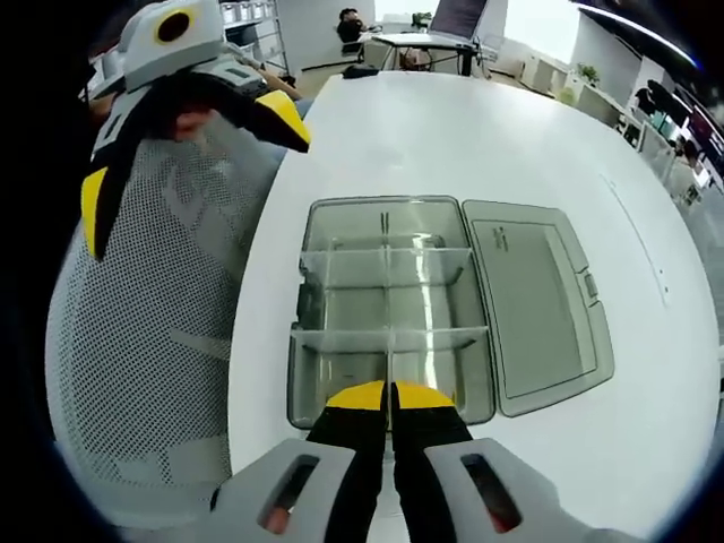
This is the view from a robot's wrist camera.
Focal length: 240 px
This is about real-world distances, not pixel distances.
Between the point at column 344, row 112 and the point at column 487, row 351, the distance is 424 millimeters.
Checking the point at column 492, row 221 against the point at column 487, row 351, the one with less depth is the point at column 487, row 351.
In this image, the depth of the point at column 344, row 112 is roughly 350 millimeters.
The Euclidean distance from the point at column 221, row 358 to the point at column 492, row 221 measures 281 millimeters.
